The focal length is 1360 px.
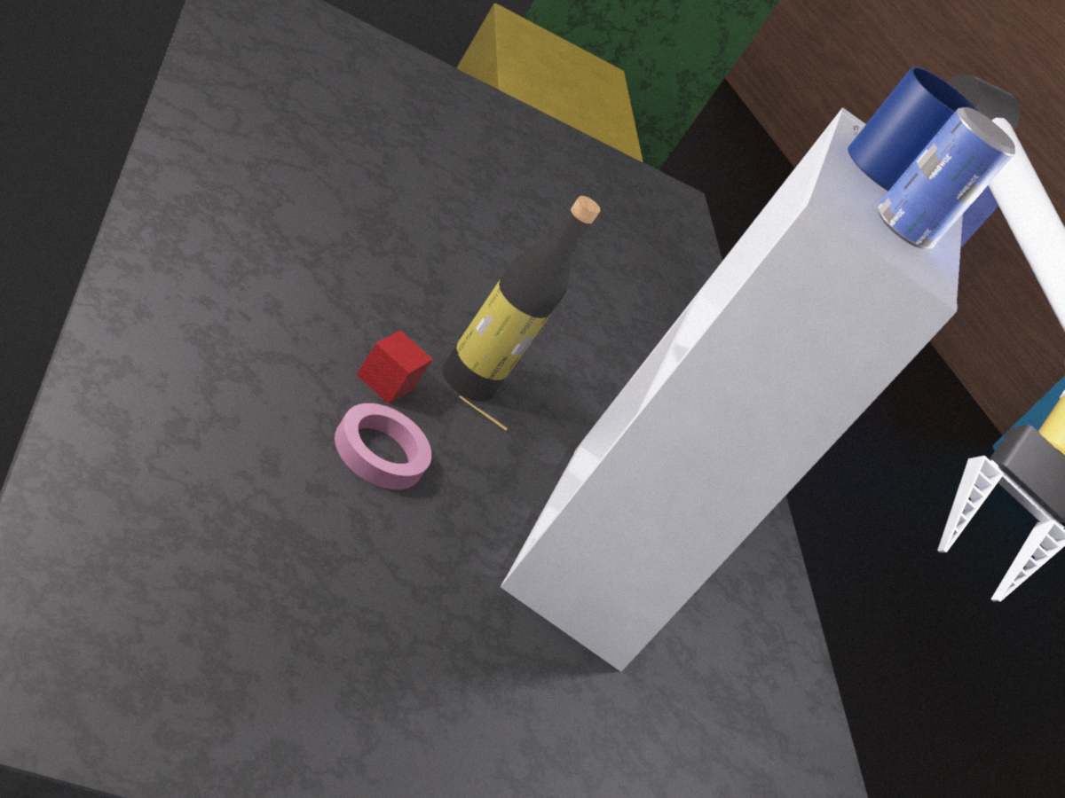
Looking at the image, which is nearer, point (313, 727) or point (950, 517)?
point (313, 727)

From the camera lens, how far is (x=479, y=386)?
172.2cm

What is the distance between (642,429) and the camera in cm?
136.5

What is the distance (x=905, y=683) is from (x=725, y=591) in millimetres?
1474

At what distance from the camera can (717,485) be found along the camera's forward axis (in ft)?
4.489

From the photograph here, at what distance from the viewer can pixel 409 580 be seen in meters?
1.442

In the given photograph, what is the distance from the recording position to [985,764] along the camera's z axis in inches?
116.50

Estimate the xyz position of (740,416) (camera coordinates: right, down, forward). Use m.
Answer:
(0.203, 0.017, 1.325)

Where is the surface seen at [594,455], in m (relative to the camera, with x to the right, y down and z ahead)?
(0.080, 0.073, 1.759)

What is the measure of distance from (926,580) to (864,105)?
82.41 inches

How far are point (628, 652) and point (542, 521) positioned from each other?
0.196 metres

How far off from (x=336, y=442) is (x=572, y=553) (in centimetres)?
29.8

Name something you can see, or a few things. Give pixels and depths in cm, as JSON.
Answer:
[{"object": "cube", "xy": [394, 366], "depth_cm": 161.7}, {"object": "bottle", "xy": [516, 309], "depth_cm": 165.1}]

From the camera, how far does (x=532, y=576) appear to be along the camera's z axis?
1.490 meters

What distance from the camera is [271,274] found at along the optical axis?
5.587ft

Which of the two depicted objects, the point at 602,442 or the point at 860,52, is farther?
the point at 860,52

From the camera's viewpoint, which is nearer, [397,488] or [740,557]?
[397,488]

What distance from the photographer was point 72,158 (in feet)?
9.187
